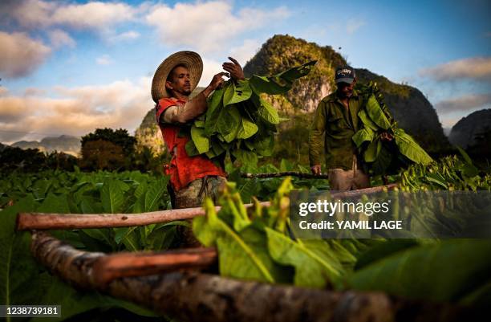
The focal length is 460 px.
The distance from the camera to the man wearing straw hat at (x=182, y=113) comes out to 2.8 m.
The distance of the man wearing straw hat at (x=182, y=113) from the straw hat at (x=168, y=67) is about 0.7 m.
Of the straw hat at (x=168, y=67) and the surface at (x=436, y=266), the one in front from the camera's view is the surface at (x=436, y=266).
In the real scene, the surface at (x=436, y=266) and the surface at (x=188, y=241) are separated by 1.4 m, point to point.
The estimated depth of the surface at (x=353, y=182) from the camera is 4.1 m.
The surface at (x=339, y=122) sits 4.2 m from the camera.
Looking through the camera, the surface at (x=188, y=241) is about 2.3 m away.
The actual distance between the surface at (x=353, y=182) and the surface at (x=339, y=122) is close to 0.6 m.
